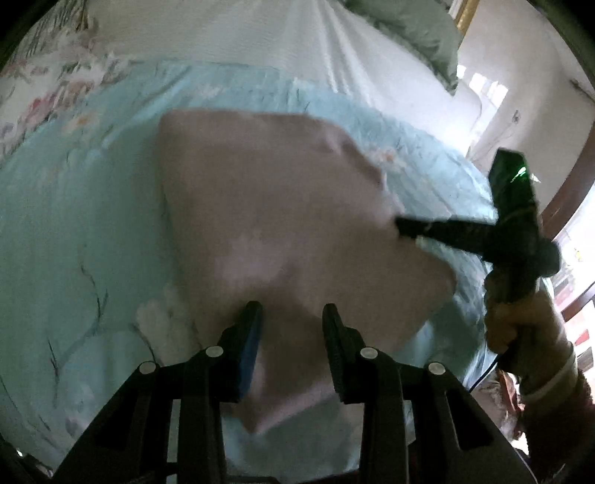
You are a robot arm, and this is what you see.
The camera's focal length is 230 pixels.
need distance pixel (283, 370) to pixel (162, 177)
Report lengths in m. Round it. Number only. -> 0.17
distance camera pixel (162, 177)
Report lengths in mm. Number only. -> 165
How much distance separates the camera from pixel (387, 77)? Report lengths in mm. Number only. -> 463
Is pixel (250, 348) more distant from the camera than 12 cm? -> Nope.
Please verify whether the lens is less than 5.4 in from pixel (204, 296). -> Yep.
